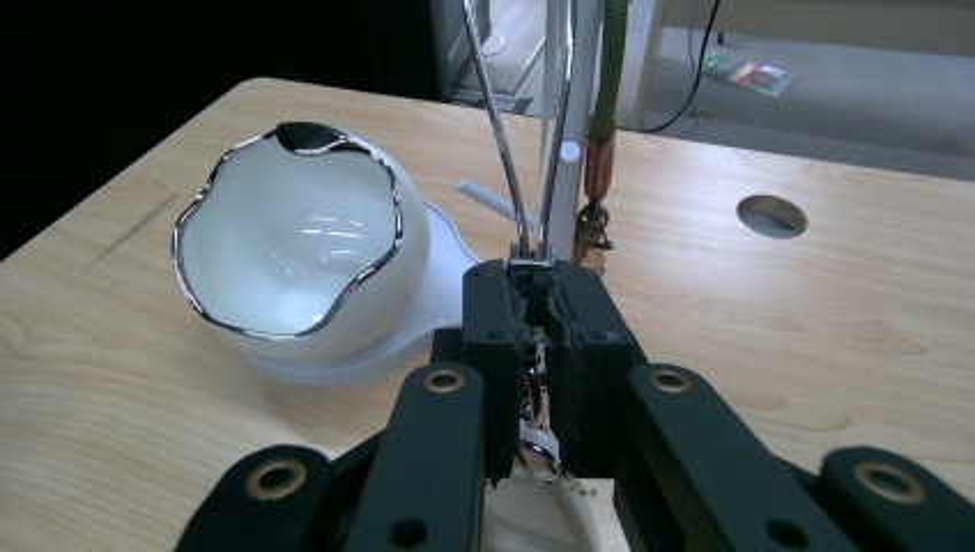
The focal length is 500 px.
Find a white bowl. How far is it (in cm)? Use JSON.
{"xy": [302, 233], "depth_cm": 31.4}
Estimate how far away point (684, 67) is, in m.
1.746
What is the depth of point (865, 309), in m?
0.316
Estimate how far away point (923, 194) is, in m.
0.385
